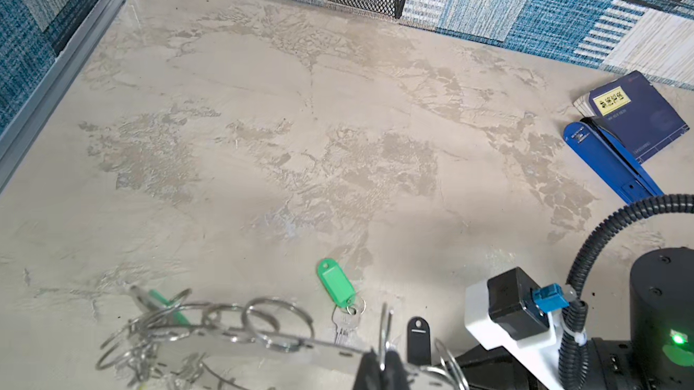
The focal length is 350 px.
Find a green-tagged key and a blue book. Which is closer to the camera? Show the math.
Green-tagged key: at (341, 290), depth: about 33.5 cm
Blue book: at (626, 107), depth: about 58.7 cm
Depths: 33.5 < 58.7
Answer: green-tagged key
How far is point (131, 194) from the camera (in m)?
0.342
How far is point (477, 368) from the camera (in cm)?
28.3
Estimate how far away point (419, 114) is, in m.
0.488
